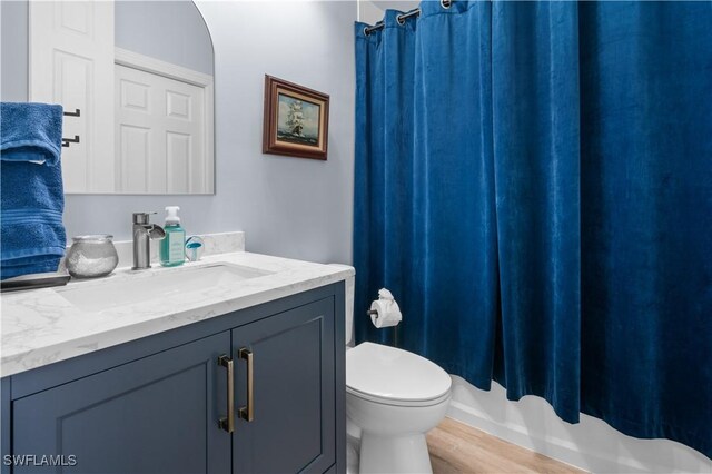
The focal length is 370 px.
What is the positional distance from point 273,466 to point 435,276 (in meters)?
1.12

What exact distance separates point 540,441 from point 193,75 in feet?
6.62

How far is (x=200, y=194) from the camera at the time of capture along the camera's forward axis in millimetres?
1349

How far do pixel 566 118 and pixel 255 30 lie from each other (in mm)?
1258

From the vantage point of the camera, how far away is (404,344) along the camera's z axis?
6.42 ft

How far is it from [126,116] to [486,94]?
135 cm

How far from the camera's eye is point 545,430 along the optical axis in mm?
1588

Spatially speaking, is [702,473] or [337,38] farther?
[337,38]

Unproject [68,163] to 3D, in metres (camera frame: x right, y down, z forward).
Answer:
(-0.81, -0.21, 1.04)

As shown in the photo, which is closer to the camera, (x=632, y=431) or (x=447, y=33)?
(x=632, y=431)

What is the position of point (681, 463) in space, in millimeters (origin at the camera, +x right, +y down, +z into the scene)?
(1153, 802, 1311)

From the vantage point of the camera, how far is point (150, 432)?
26.4 inches

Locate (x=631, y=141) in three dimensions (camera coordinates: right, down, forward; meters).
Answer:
(0.97, -0.33, 1.30)

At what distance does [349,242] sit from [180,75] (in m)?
1.17

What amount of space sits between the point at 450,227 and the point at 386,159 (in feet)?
1.65

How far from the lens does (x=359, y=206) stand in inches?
81.2

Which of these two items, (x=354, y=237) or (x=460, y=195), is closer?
(x=460, y=195)

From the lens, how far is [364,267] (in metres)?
2.07

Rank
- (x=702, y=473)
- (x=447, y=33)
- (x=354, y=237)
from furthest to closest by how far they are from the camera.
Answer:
(x=354, y=237) > (x=447, y=33) > (x=702, y=473)

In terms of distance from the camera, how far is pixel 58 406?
0.56 meters

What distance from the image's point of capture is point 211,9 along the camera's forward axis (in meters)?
1.34

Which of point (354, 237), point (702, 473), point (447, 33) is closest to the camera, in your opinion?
point (702, 473)

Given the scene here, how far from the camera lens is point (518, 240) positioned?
1.50 metres
